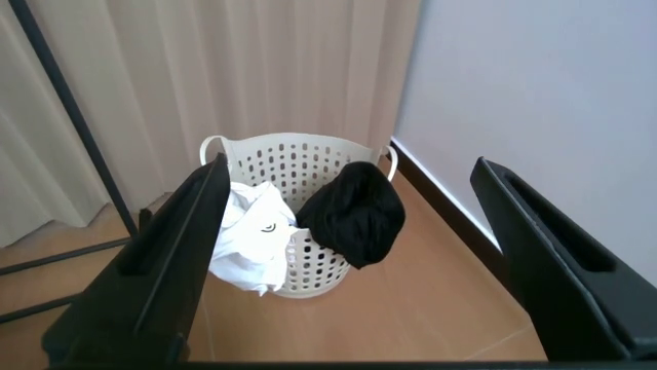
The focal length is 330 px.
Let me know the depth of the spot at pixel 602,224.
~72.0 centimeters
how far away is the spot at pixel 288,154 from the camera in this shot
~100.9 centimeters
What's the as-the-crow-flies distance from the spot at pixel 304,200 to the spot at pixel 215,117?
~38.9 centimeters
Kindly provide the distance between the spot at pixel 602,224 and the spot at pixel 285,107.
~90.5 centimeters
Is the spot at pixel 236,222 nearer the camera than the spot at pixel 304,200, or is it the reverse?
The spot at pixel 236,222
what's the real distance the spot at pixel 288,154 to the spot at pixel 236,222
~38.3 centimeters
